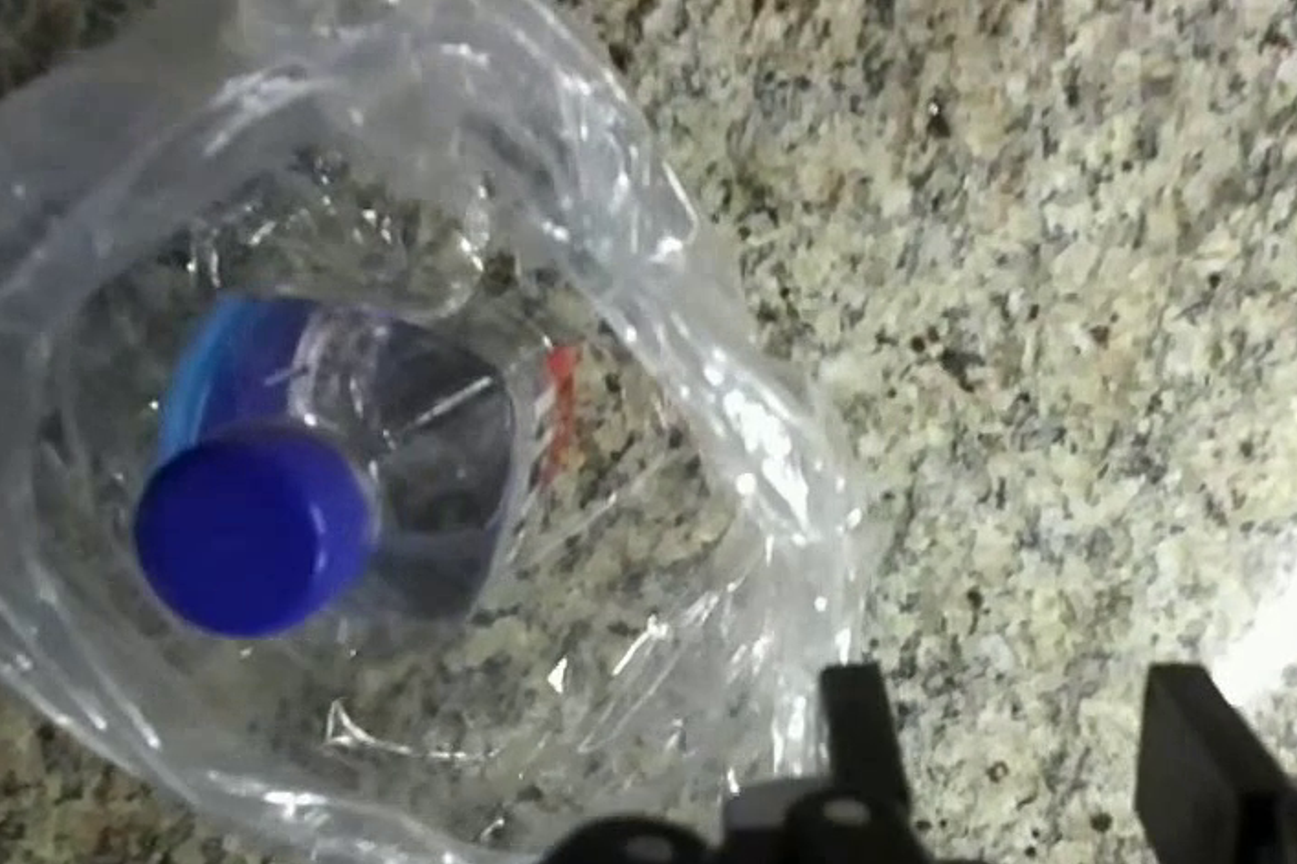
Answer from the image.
How wide should I open the fingers to get around the blue cap? 3.4 centimeters
Can you tell how far the blue cap is from the camera? 19.7 centimeters
